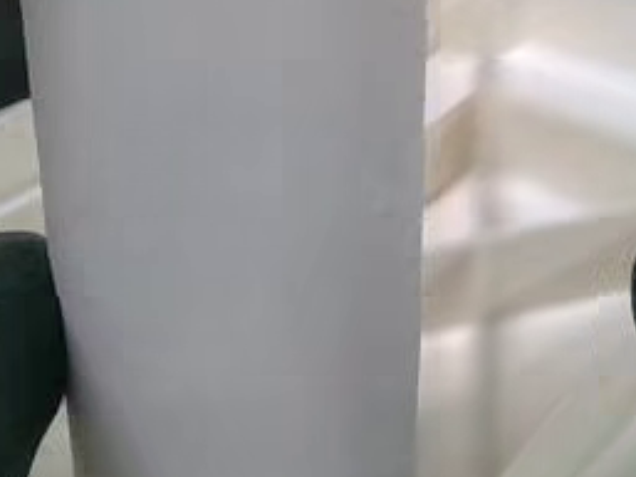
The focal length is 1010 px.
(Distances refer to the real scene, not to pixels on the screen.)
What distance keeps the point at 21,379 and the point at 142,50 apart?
0.028 metres

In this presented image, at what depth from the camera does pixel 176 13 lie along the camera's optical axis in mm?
74

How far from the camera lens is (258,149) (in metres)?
0.079

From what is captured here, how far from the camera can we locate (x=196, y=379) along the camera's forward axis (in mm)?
85

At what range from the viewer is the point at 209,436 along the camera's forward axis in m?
0.087

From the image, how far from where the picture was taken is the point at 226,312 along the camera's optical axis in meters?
0.083

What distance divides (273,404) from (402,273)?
0.054 feet

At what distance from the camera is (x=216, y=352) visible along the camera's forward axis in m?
0.084

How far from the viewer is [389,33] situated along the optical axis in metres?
0.080

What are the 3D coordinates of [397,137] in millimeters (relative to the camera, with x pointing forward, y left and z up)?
(85, -7, 9)

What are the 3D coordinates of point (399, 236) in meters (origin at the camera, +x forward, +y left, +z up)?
(0.089, -0.007, 0.000)

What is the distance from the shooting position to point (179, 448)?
8.8 centimetres

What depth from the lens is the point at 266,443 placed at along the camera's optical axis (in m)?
0.087

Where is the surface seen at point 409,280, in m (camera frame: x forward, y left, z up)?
(0.092, -0.008, -0.004)
